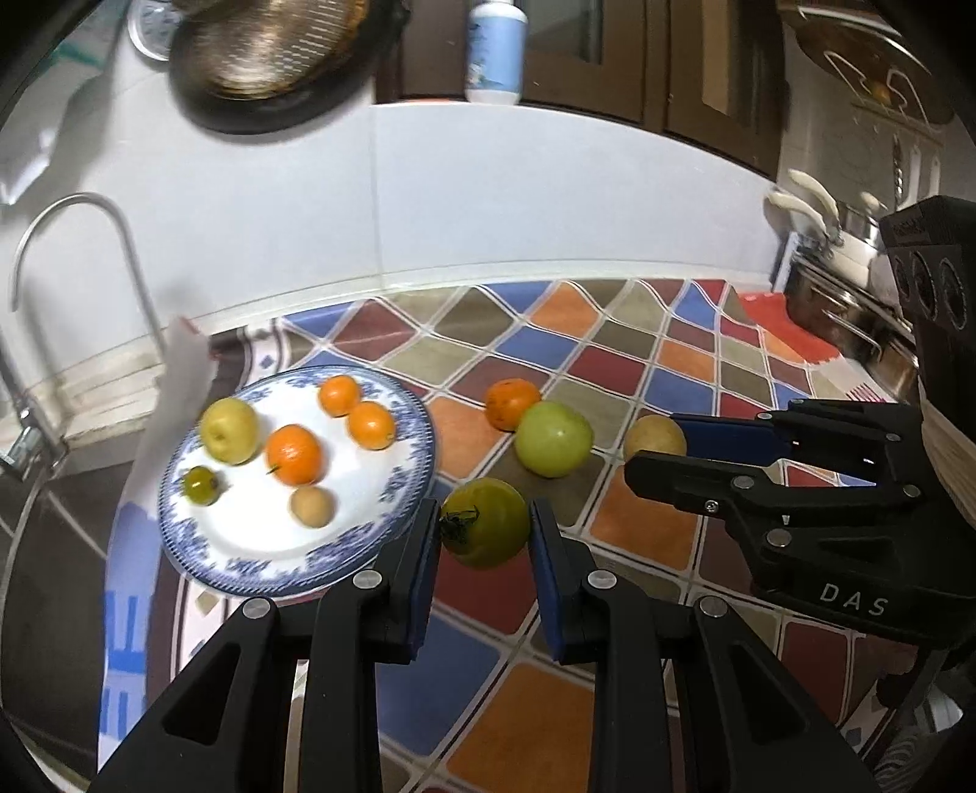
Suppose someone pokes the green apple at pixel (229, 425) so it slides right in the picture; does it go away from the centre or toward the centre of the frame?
toward the centre

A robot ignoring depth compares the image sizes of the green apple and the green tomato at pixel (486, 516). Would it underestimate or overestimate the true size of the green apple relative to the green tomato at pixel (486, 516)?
underestimate

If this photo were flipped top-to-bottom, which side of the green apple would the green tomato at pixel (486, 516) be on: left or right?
right

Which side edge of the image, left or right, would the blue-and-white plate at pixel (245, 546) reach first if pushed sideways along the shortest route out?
left

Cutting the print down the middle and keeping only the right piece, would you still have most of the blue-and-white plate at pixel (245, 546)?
no

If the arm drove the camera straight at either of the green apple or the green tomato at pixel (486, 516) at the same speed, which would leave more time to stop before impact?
the green apple

